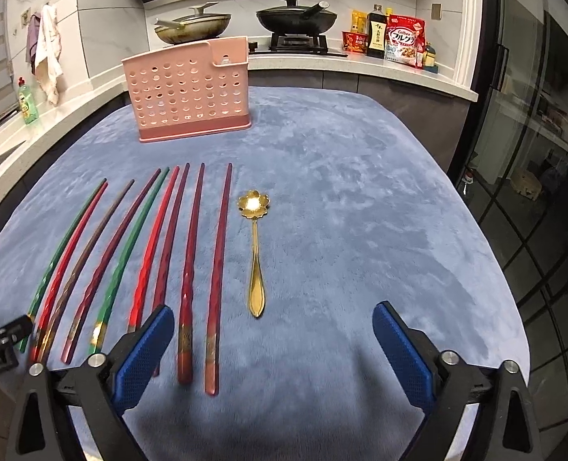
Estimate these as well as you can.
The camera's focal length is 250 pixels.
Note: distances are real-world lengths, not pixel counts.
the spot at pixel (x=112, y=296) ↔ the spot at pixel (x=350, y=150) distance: 32 centimeters
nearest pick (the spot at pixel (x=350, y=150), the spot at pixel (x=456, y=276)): The spot at pixel (x=456, y=276)
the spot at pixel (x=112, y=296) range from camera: 16 centimeters
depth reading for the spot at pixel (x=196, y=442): 10 centimeters
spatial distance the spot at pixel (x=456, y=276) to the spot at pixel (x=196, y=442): 24 centimeters
